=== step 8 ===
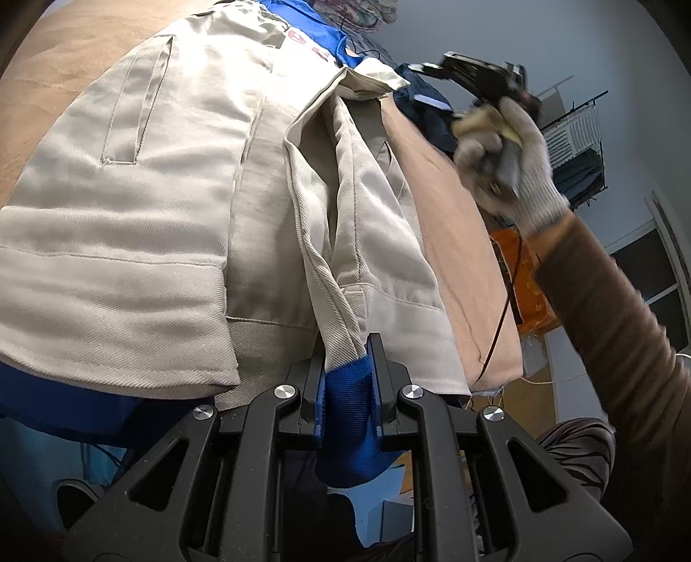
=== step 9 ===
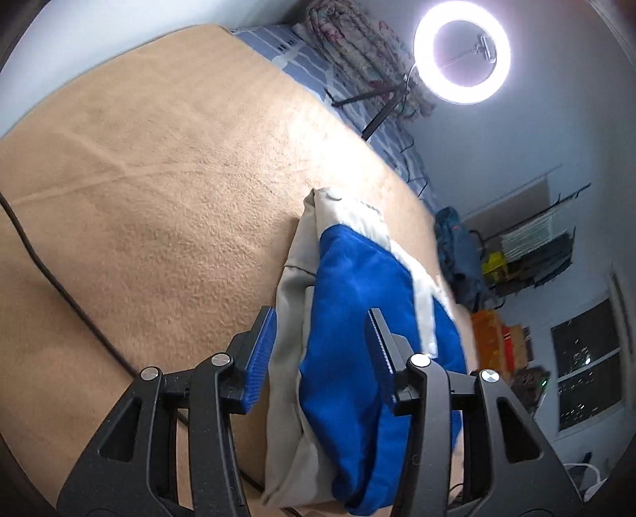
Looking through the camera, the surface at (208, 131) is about 20.3 centimetres away.
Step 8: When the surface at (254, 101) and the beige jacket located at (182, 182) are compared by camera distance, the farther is the surface at (254, 101).
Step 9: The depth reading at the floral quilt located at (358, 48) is 72.4 centimetres.
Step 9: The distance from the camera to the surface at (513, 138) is 130.6 centimetres.
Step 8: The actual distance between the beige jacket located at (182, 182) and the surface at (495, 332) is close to 44.6 centimetres.
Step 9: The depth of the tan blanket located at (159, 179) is 15.3 centimetres.
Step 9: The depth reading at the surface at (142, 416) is 4.6 centimetres.
